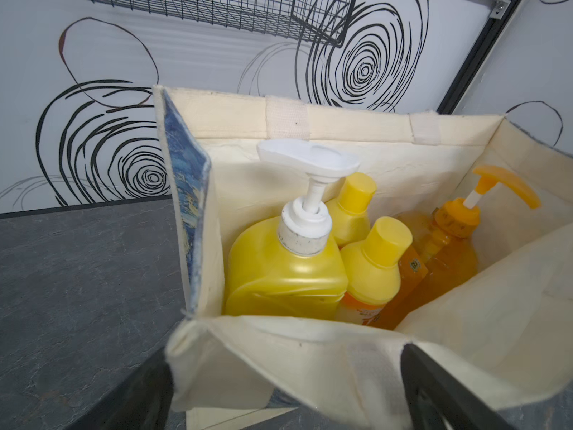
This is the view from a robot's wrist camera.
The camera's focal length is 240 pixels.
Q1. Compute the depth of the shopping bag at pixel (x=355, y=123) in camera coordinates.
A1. 0.231 metres

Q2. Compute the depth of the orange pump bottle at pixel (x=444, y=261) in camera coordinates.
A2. 0.251 metres

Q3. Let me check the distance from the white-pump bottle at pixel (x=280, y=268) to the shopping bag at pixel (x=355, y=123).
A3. 0.152 metres

